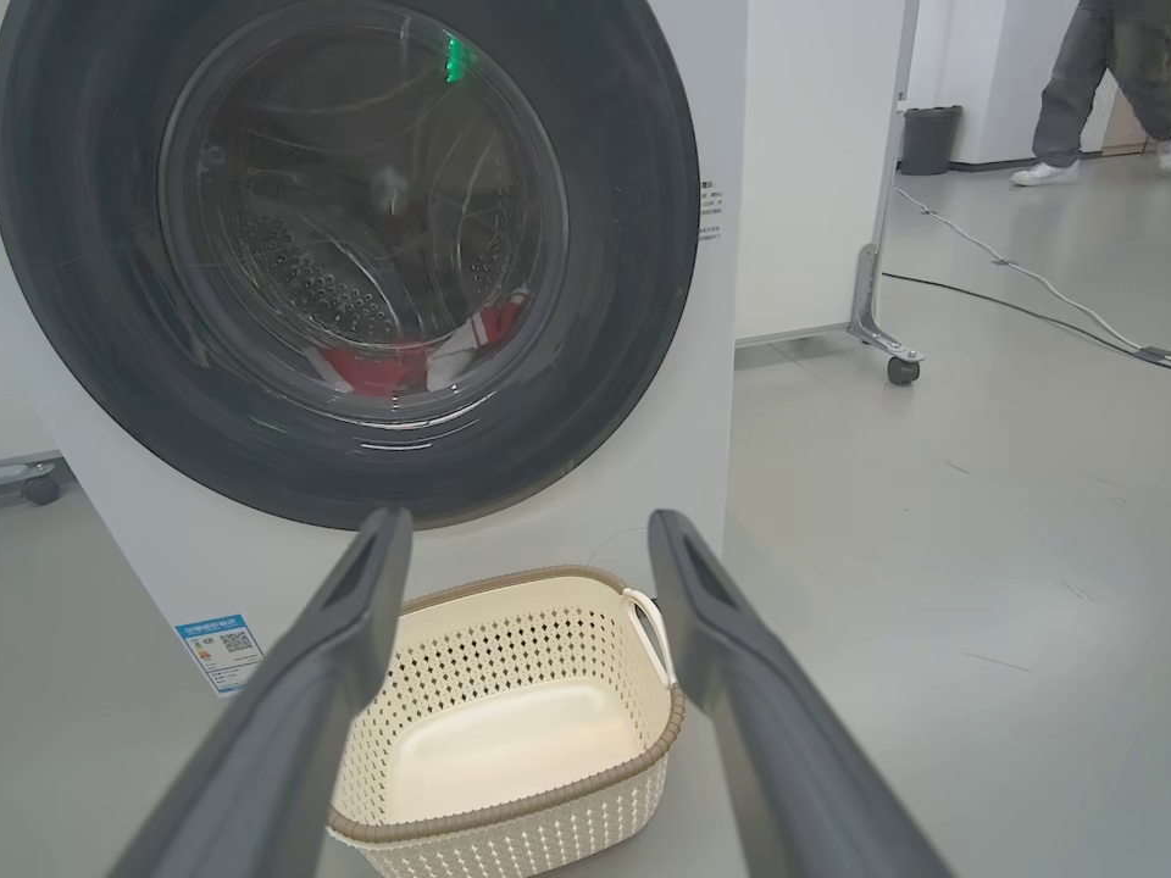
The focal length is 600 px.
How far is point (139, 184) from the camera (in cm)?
40.3
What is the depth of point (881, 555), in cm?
74.7
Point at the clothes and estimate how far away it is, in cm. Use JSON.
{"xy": [417, 359], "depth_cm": 54.5}
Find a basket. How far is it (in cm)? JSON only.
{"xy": [503, 817], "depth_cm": 38.3}
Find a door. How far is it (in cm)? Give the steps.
Position in the image: (639, 282)
Opposite edges: (11, 264), (693, 264)
Apparent size = 693 − 11 = 682 px
Physical size ≈ 47.0 cm
Distance = focal length × physical size / apparent size = 600 × 47.0 / 682 = 41.3 cm
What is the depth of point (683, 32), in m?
0.40
